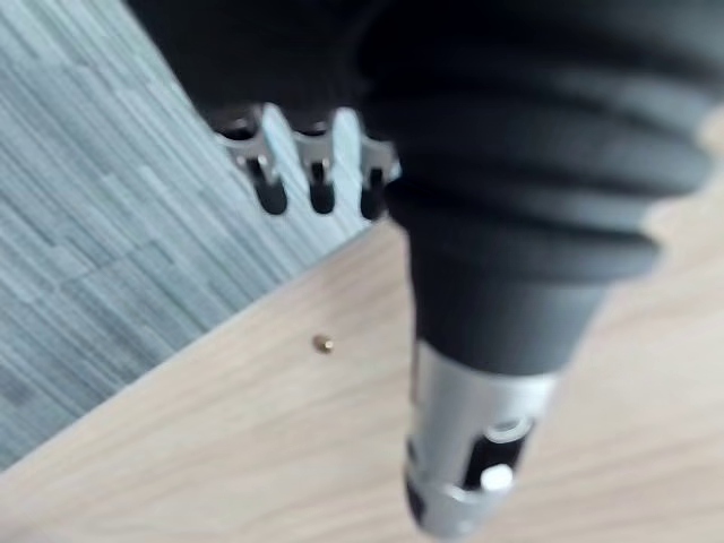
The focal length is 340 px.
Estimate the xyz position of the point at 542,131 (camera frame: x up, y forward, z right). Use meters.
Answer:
(0.017, 0.040, 0.020)

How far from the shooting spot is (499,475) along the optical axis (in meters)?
0.06

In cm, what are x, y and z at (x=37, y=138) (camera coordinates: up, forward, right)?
(28.4, 69.2, -67.5)

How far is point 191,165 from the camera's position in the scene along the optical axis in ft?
3.23

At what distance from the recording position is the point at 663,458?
9.0 cm

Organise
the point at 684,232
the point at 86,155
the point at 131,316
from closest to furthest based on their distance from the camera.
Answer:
1. the point at 684,232
2. the point at 131,316
3. the point at 86,155

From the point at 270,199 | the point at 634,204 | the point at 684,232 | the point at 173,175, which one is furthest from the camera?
the point at 173,175

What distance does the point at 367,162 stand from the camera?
0.13m

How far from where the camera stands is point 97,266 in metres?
0.67

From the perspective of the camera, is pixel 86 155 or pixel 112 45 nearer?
pixel 86 155

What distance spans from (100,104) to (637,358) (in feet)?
3.75

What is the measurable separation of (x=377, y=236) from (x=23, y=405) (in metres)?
0.68

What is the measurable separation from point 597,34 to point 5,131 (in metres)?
0.99

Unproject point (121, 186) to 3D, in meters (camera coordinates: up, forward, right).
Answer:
(0.212, 0.789, -0.570)

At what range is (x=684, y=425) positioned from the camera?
0.276 ft

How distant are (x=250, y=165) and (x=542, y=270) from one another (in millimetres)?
140

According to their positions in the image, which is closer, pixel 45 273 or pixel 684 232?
pixel 684 232

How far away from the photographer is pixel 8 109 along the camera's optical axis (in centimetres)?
67.3

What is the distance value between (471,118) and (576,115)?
0.038 feet

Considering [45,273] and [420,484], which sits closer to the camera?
[420,484]

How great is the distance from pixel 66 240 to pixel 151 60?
73.3 centimetres

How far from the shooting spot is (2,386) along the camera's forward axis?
48.9cm

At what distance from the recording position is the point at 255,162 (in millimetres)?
148
